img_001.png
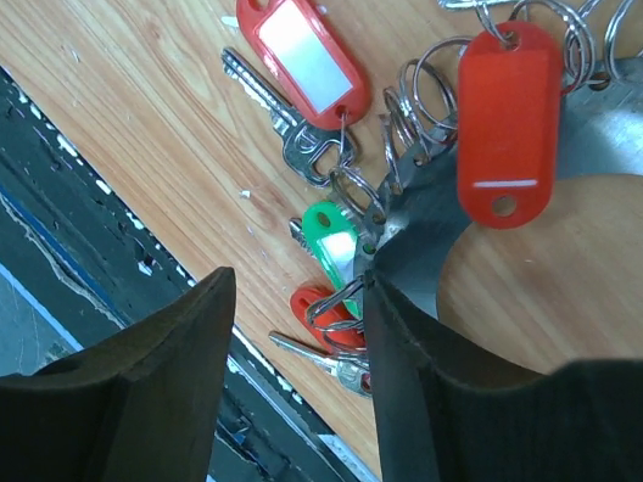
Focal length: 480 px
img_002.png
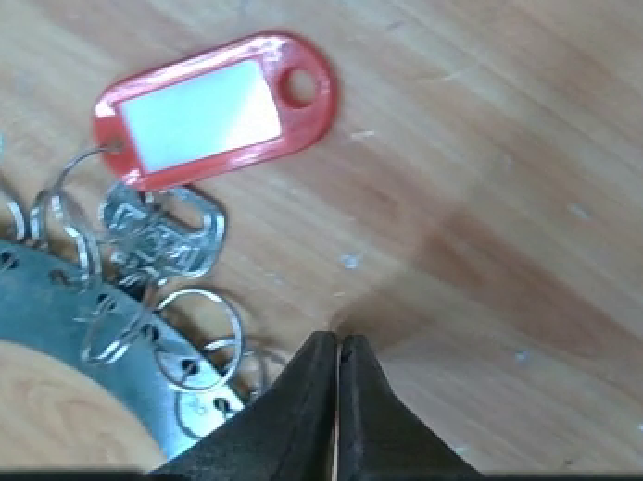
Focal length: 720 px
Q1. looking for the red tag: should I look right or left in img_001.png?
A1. Right

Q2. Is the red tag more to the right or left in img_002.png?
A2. Left

